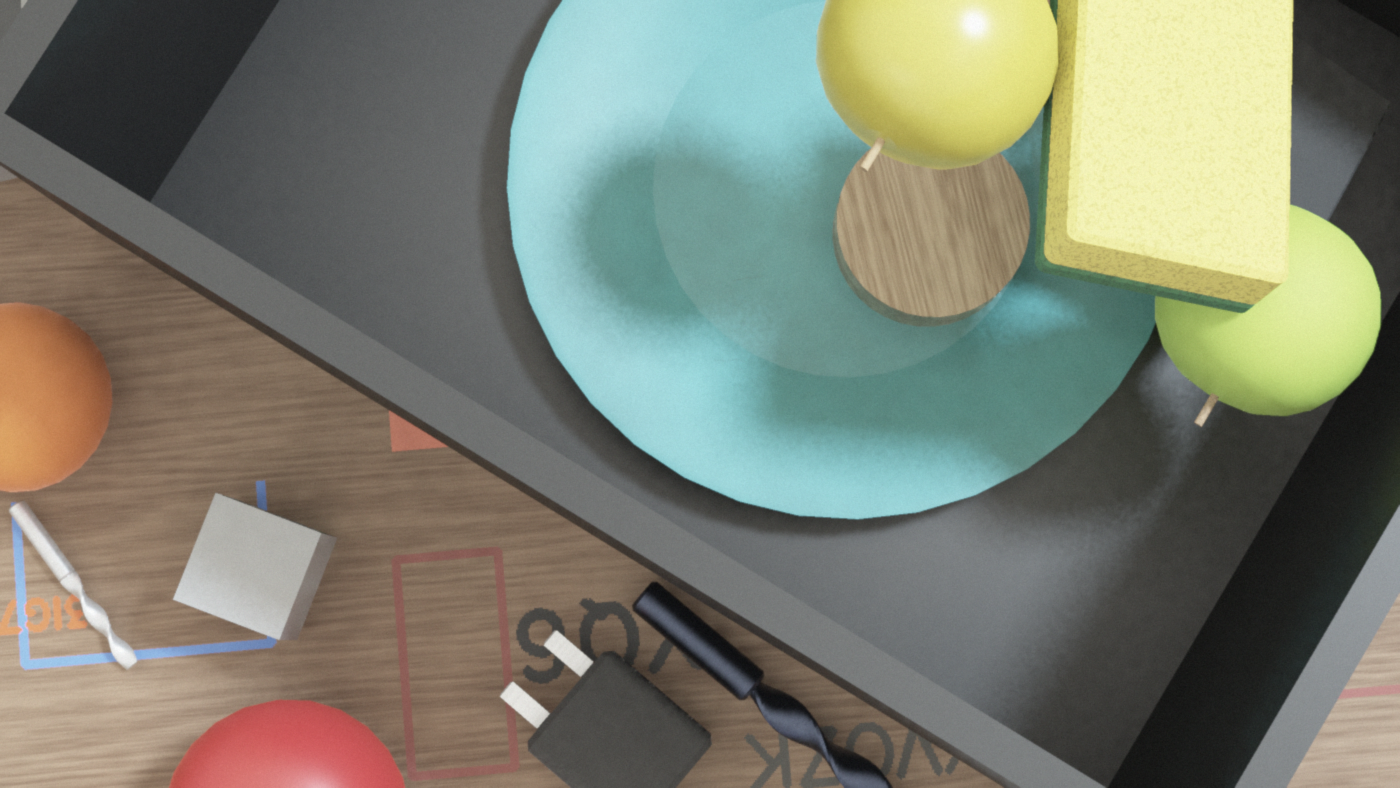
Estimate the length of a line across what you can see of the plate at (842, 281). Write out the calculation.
Real size ≈ 21.5 cm
Endpoints: (513, 121), (1099, 406)
Size in pixels = √((1099 - 513)² + (406 - 121)²) = 652 px
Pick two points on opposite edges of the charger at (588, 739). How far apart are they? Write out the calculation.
Real size ≈ 4.2 cm
Endpoints: (558, 775), (643, 676)
Size in pixels = √((643 - 558)² + (775 - 676)²) = 130 px
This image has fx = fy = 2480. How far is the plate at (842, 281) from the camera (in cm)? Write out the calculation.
Distance from the camera = focal length · real size / size in pixels = 2480 · 21.5 / 652 = 81.8 cm
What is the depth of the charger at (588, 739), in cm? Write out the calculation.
Distance from the camera = focal length · real size / size in pixels = 2480 · 4.2 / 130 = 80.1 cm
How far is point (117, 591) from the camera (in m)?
0.830
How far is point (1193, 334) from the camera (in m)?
0.717
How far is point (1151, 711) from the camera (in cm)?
82.4
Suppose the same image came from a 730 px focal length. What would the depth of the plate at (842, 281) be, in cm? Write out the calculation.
Distance from the camera = focal length · real size / size in pixels = 730 · 21.5 / 652 = 24.1 cm
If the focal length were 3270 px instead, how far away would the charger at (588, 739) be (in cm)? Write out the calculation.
Distance from the camera = focal length · real size / size in pixels = 3270 · 4.2 / 130 = 105.6 cm
